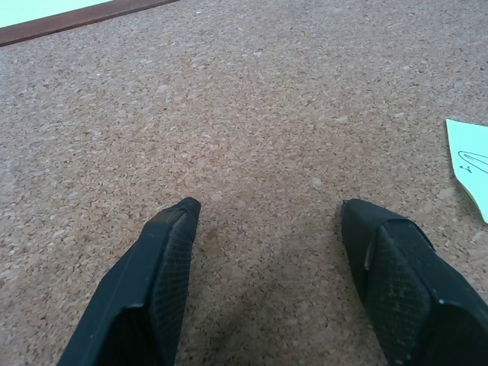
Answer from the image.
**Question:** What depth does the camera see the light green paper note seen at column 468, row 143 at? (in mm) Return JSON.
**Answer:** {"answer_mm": 117}

